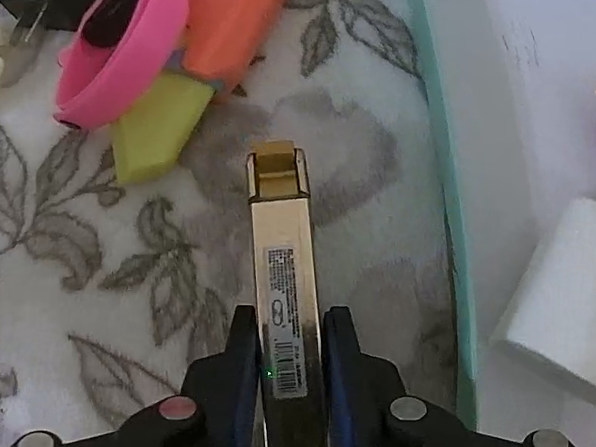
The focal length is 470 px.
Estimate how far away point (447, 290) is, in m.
0.125
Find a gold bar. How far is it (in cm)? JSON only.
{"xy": [297, 427], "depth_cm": 10.1}
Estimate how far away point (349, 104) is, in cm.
14.8
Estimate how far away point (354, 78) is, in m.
0.151
